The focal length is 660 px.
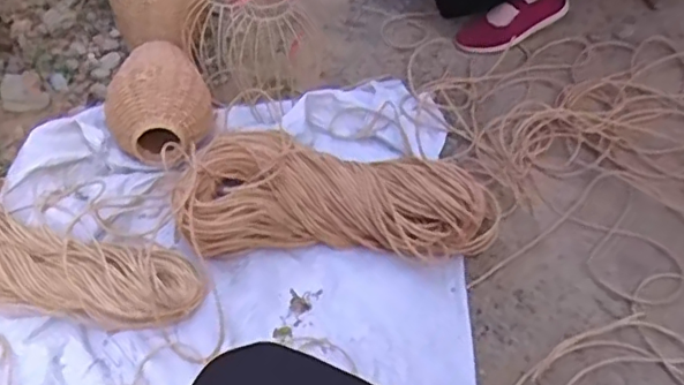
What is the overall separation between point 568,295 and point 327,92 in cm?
57.7

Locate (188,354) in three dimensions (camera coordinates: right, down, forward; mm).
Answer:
(-222, 234, 950)

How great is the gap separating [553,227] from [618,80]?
0.425 meters

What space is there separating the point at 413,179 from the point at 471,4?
25.18 inches

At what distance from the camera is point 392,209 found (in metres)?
1.007

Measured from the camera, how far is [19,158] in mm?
1175

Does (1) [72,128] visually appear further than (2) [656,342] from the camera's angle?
Yes

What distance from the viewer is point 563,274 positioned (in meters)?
1.042

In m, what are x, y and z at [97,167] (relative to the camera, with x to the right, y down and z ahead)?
(-0.445, -0.045, 1.185)

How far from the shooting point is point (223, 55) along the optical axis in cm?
127.4

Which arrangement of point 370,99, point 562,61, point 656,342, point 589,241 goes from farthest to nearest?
point 562,61 > point 370,99 > point 589,241 > point 656,342

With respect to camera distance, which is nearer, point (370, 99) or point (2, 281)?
point (2, 281)

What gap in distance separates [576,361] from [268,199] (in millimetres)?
508

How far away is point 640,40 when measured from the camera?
55.29 inches

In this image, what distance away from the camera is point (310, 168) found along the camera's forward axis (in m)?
1.056

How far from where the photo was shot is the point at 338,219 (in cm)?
103.6

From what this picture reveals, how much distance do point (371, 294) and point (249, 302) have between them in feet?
0.624

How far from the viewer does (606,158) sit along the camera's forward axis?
1.186 metres

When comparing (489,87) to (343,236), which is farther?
(489,87)

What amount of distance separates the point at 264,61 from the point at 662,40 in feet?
2.676

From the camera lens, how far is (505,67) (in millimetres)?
1381

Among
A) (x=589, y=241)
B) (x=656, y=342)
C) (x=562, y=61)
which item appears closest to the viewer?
(x=656, y=342)

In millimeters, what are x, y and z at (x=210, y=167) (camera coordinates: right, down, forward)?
(-215, -41, 1072)
